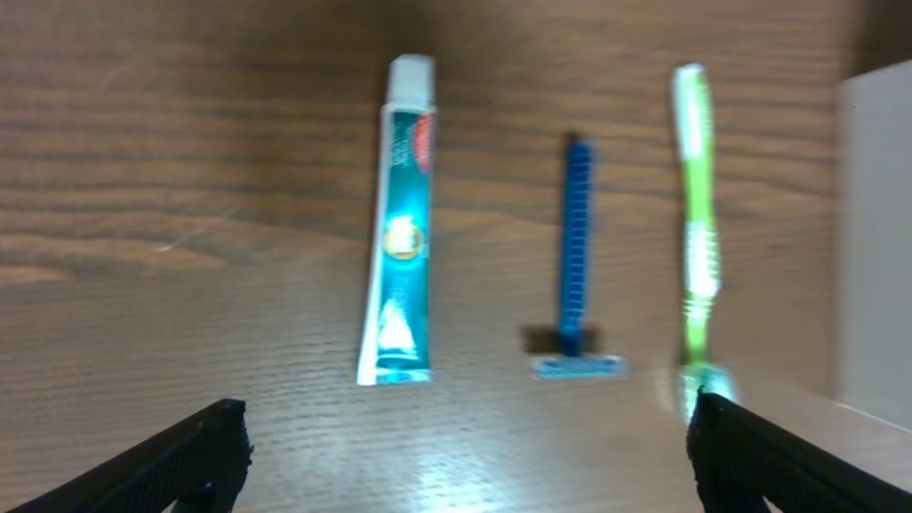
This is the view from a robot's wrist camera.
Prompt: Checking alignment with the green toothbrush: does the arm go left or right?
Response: Right.

